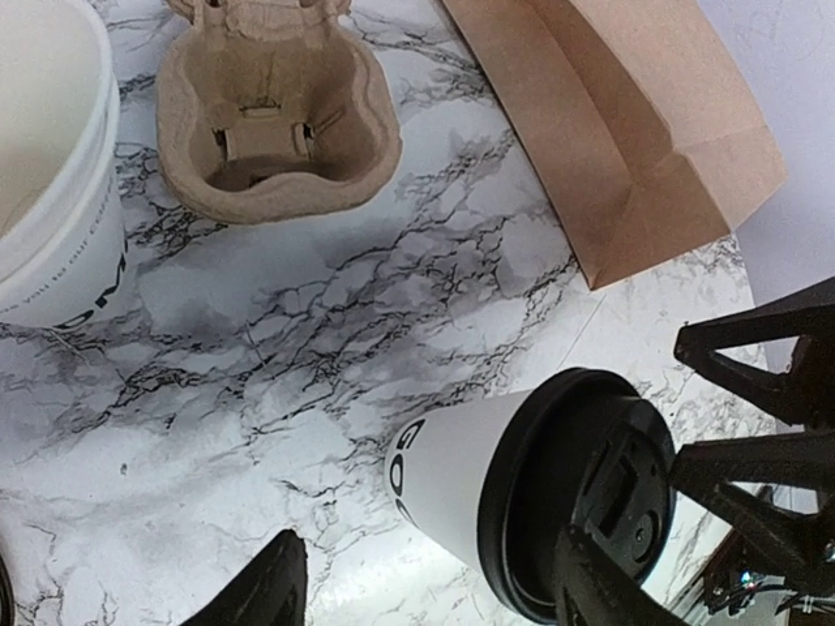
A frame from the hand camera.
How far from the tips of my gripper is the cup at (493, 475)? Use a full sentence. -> The straight-line distance between the gripper tips and the cup at (493, 475) is 32mm.
